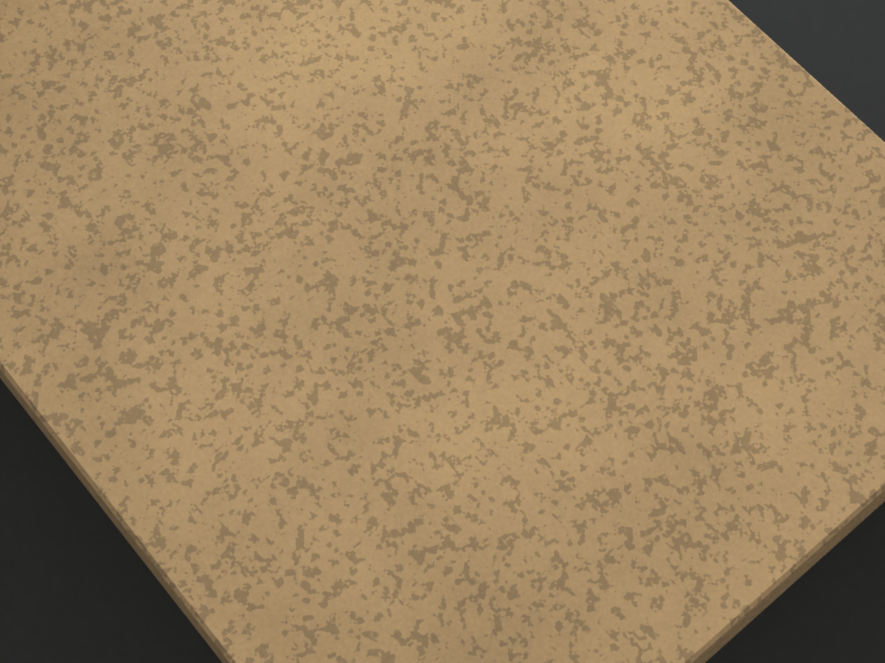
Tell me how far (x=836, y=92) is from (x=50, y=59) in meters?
0.188

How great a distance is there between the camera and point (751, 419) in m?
0.278

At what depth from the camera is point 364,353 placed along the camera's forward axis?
283mm

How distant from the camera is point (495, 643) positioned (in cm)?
26.1

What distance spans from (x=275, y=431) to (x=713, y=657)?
0.107 meters

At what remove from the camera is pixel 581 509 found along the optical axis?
0.271 m

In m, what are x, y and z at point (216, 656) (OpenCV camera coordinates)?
(-0.047, 0.068, 0.312)

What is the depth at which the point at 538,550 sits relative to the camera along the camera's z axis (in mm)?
268

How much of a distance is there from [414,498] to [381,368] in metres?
0.026

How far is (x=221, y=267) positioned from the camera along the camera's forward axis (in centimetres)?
29.0

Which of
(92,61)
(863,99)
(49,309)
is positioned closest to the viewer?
(49,309)

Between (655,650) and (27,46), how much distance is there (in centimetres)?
17.5

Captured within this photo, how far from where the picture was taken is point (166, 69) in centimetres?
30.8

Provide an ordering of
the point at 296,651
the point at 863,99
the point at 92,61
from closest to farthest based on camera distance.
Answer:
the point at 296,651 → the point at 92,61 → the point at 863,99

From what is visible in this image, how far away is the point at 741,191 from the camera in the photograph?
29.8 cm

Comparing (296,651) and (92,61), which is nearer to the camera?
(296,651)

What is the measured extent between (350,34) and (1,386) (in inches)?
4.39

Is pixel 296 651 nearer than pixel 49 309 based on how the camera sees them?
Yes

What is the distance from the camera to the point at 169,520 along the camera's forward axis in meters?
0.270

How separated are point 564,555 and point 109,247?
0.106 metres

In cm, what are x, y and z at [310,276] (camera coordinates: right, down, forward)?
(-2.5, -1.1, 28.9)

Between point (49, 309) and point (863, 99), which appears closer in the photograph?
point (49, 309)

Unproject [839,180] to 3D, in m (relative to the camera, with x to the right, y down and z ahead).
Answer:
(0.079, -0.030, 0.299)
